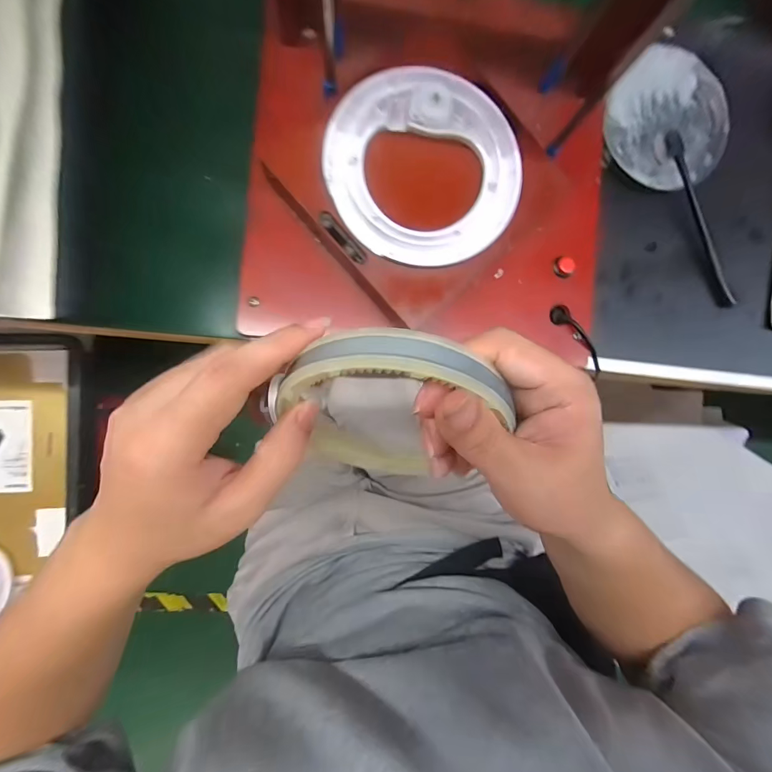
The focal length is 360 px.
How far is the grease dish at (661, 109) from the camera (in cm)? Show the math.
Opposite edges: (667, 43), (667, 192)
True size ≈ 14.2 cm
Apparent size = 192 - 43 = 149 px
Depth = focal length · true size / apparent size = 360 · 14.2 / 149 = 34.3 cm
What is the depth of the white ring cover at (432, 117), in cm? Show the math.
Opposite edges: (421, 66), (421, 267)
True size ≈ 13.8 cm
Apparent size = 267 - 66 = 201 px
Depth = focal length · true size / apparent size = 360 · 13.8 / 201 = 24.7 cm
